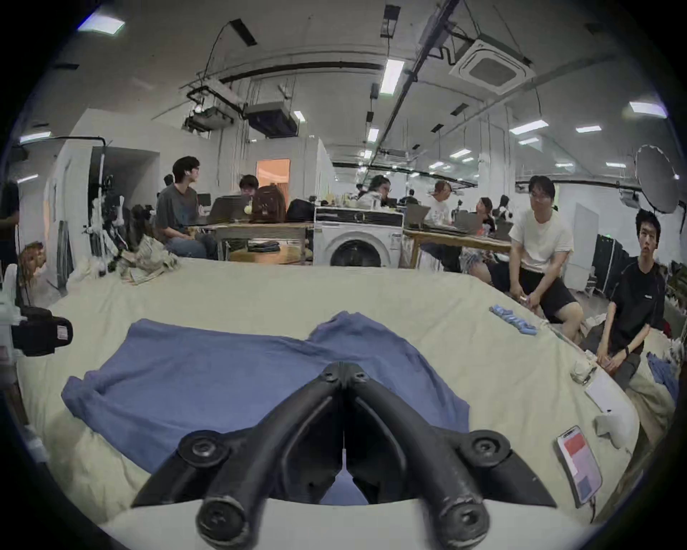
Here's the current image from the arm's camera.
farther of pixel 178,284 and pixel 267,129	Pixel 267,129.
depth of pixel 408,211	5 feet.
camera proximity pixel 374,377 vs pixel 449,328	Pixel 374,377.
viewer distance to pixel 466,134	17 feet.
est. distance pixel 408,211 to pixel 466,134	22 feet.
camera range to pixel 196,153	13 feet.
